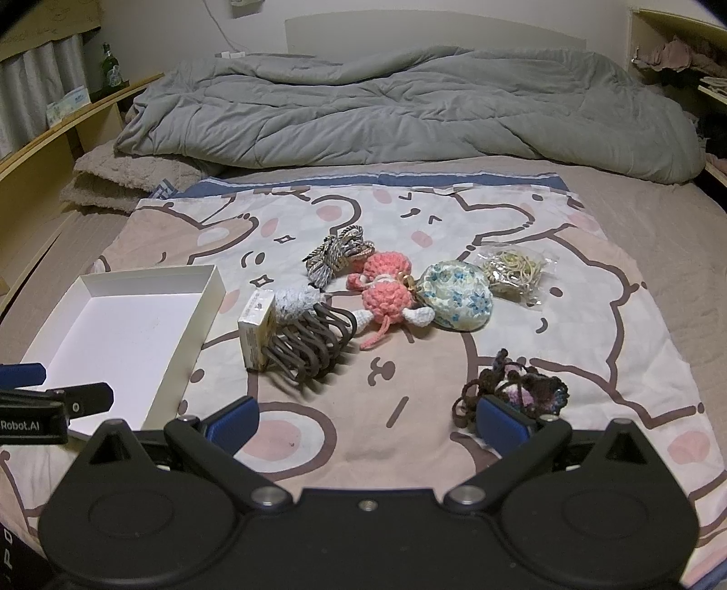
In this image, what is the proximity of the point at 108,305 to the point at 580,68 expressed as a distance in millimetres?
1451

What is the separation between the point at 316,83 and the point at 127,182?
626 mm

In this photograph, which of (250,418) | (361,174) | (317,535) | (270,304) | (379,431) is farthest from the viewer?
(361,174)

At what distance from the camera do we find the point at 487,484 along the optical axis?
5.9 cm

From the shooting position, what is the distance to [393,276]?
41.3 centimetres

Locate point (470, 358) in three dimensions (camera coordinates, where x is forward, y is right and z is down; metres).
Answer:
(0.352, 0.107, 0.046)

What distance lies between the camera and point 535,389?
0.264 meters

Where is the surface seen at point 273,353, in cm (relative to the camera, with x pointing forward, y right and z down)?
(33.8, -10.1, 3.9)

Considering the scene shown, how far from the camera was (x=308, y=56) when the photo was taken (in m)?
0.951

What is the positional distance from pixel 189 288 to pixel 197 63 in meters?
0.909

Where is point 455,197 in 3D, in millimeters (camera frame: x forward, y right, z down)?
(584, 154, -218)

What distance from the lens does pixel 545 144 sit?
27.71 inches

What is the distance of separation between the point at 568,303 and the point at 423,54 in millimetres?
972

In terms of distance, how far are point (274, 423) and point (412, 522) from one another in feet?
0.952

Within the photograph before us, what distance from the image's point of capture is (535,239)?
48.3cm

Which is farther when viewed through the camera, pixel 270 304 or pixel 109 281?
pixel 109 281

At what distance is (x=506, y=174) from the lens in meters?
0.668

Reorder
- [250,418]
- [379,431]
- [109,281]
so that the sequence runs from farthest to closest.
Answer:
[109,281] → [379,431] → [250,418]

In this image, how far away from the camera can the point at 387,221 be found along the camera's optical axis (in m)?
0.549

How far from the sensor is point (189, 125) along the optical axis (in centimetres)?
65.7

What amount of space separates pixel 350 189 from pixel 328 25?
34.01 inches

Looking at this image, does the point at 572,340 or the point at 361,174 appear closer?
the point at 572,340

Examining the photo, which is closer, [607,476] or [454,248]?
[607,476]
